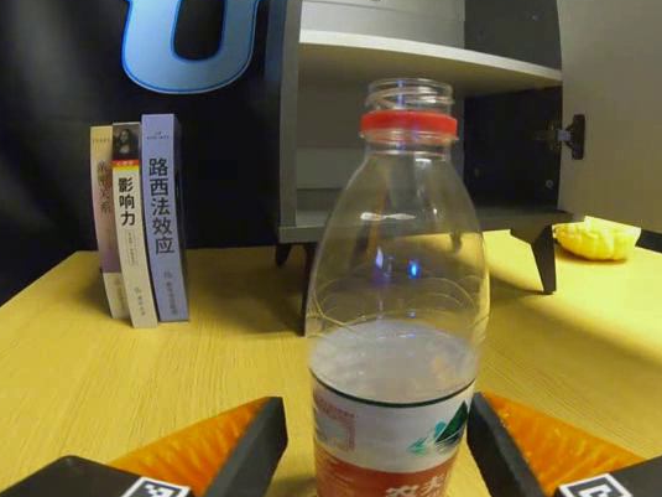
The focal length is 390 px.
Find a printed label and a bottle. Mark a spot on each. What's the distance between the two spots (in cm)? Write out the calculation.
Printed label: pixel (384, 443), depth ≈ 11.3 cm
Bottle: pixel (395, 306), depth ≈ 11.4 cm
Difference across the image ≈ 5.7 cm
Depth difference = 11.4 − 11.3 = 0.1 cm
Distance = √(difference across the image² + depth difference²) = √(5.7² + 0.1²) = 5.7 cm
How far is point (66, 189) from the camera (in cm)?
58.0
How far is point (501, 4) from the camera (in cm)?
58.0
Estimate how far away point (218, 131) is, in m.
0.686
